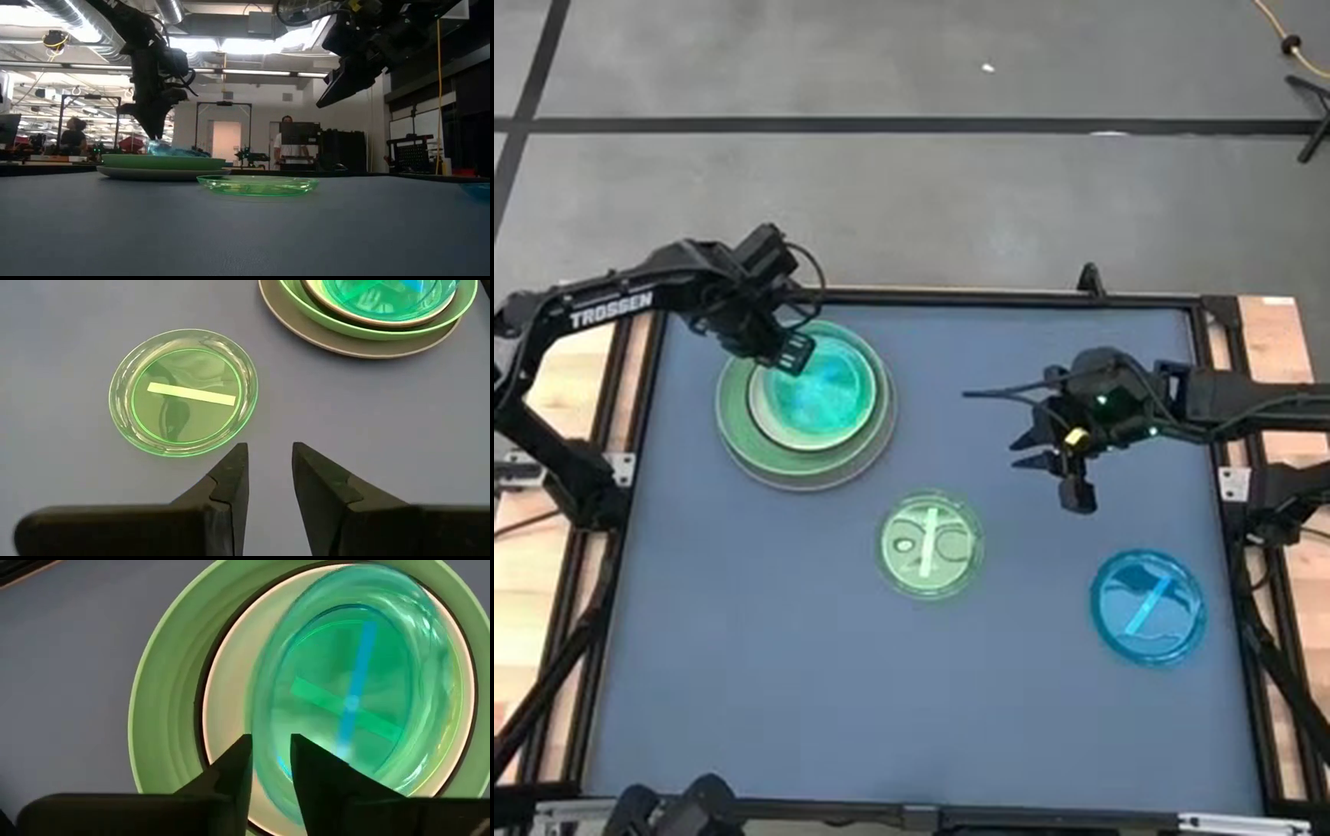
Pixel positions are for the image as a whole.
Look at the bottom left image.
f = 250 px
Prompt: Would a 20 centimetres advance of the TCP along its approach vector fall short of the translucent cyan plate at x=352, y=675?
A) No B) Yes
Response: A

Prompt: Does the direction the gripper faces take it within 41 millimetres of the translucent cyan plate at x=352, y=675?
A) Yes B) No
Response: B

